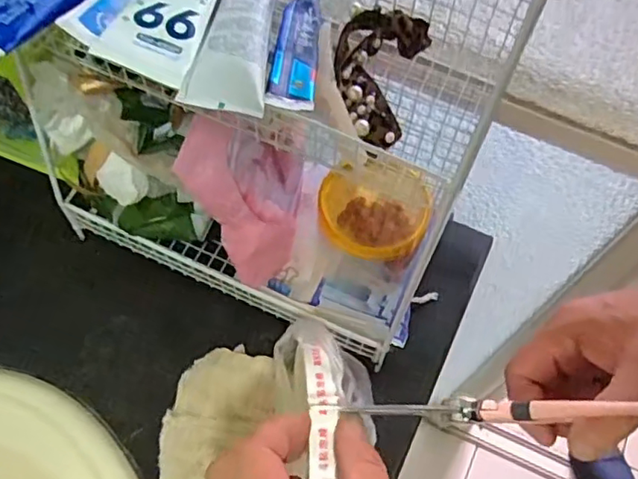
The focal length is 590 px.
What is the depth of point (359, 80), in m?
0.371
